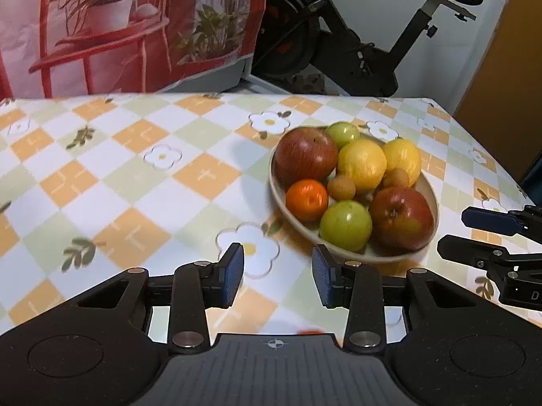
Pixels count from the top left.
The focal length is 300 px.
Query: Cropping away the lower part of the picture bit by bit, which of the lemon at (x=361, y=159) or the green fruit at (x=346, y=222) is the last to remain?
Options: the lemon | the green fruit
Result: the lemon
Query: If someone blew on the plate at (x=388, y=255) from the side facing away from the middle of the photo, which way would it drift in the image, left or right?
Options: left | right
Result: left
